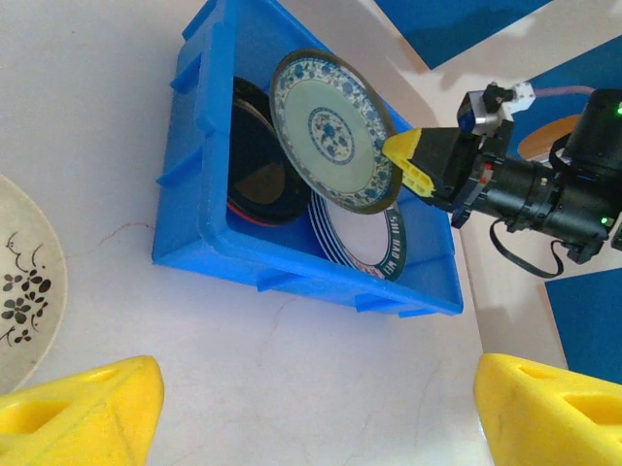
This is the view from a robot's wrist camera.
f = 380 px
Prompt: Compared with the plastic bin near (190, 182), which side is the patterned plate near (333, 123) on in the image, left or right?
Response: right

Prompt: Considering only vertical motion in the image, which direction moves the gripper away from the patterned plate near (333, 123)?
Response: down

